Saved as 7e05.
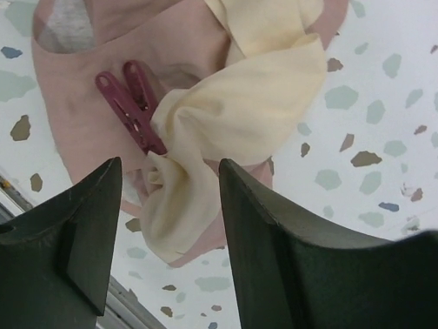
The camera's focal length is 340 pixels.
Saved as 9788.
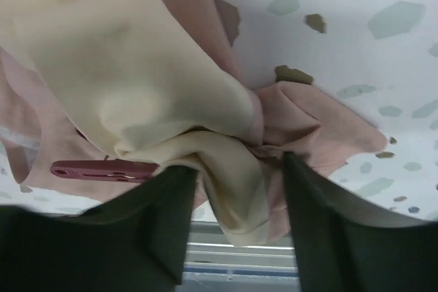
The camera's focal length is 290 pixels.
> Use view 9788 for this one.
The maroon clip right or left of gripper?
left
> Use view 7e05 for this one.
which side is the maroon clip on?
left
